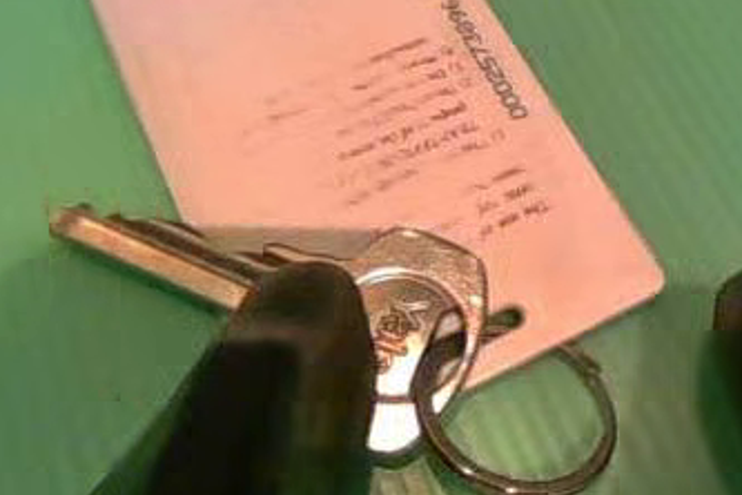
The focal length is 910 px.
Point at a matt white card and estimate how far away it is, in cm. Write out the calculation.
Pixel: (326, 79)
Edge pixels: (228, 224), (509, 40)
Size in the image = √((509 − 228)² + (224 − 40)²) = 336 px
Actual size ≈ 4.6 cm
Distance from the camera = focal length × actual size ÷ size in the image = 910 × 4.6 ÷ 336 = 12.5 cm
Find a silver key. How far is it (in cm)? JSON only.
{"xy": [415, 277], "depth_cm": 11.0}
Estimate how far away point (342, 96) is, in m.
0.123
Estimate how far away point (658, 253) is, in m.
0.117
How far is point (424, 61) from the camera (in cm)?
12.7
